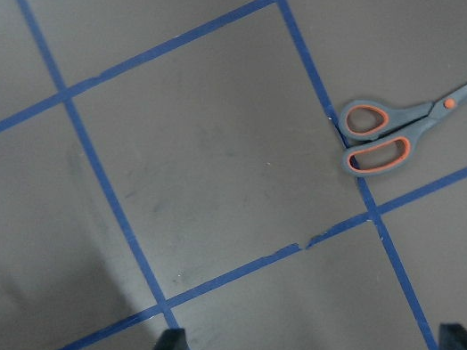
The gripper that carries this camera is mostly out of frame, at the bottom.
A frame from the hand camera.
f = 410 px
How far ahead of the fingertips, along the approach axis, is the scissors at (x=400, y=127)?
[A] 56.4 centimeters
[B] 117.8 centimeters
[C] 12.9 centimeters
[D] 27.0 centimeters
D
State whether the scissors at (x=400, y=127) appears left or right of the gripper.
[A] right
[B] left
A
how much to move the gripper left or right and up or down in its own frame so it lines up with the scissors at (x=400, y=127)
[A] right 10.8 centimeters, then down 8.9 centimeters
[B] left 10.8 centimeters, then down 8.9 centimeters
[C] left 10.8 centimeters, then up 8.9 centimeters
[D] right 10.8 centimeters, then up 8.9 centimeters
D
